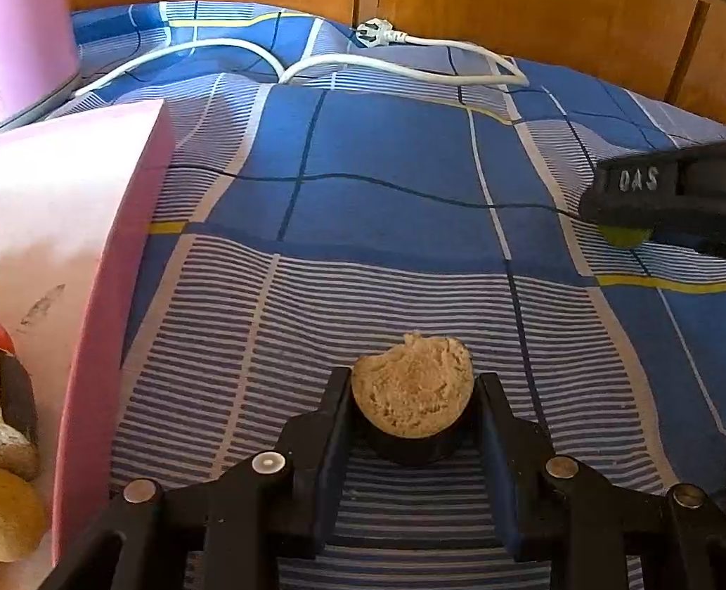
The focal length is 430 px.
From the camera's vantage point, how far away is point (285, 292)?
0.16 meters

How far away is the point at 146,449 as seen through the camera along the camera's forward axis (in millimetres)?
108

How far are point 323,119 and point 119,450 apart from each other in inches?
8.06

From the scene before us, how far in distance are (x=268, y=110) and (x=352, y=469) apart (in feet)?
0.69

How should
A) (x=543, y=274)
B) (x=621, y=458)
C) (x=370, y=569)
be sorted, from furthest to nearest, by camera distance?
(x=543, y=274) → (x=621, y=458) → (x=370, y=569)

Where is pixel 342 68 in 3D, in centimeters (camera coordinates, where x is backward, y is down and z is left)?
(-29.0, -16.7, 1.9)

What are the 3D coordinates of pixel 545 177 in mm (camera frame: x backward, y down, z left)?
(-228, -68, -105)

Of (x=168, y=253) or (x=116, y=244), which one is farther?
(x=168, y=253)

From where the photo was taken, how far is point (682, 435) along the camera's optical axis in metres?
0.12

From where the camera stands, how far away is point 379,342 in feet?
0.47

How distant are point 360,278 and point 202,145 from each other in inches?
5.21

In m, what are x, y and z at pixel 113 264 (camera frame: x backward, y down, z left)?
(-0.124, -0.009, 0.082)

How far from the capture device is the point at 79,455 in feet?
0.27

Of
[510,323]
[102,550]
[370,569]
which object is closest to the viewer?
[102,550]

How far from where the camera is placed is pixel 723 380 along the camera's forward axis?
0.13 meters

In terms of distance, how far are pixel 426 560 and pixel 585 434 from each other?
66mm

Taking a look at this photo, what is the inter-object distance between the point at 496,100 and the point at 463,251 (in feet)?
0.58

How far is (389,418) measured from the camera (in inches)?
4.01

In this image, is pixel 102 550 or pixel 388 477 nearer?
pixel 102 550

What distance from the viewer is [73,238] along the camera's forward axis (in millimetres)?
160

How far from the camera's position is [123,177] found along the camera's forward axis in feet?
0.61

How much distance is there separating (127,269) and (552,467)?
0.14 meters

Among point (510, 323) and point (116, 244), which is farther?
point (510, 323)
